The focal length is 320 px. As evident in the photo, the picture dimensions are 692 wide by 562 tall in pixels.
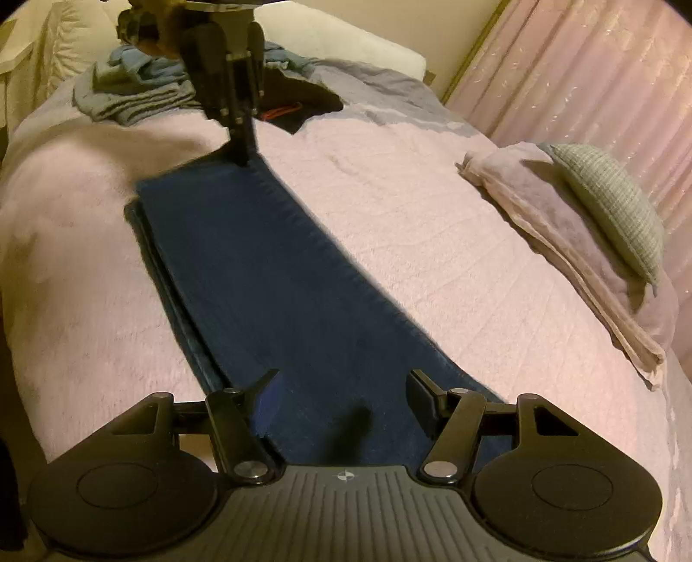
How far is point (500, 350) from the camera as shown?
0.276 m

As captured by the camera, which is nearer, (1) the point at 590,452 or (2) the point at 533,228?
(1) the point at 590,452

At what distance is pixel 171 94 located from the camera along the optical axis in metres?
0.309

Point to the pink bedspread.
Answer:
(433, 242)

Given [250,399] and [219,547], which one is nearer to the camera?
[219,547]

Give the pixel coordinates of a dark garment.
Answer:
[299, 104]

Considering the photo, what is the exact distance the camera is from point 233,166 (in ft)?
0.891

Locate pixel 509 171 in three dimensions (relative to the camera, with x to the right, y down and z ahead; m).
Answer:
(0.343, -0.279, 0.585)

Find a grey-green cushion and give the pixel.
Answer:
(606, 203)

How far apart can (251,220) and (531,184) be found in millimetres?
603

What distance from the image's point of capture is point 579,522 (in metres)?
0.035

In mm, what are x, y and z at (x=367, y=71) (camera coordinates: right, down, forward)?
(67, -736, 838)

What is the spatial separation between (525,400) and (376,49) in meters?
1.218

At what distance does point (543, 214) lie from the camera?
56.3 cm

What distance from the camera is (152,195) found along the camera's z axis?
198 millimetres

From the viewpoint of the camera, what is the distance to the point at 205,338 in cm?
15.6

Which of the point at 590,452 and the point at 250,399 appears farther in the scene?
the point at 250,399

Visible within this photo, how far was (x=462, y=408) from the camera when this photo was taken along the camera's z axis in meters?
0.086

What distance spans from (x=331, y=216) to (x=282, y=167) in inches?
3.32

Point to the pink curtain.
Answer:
(606, 78)
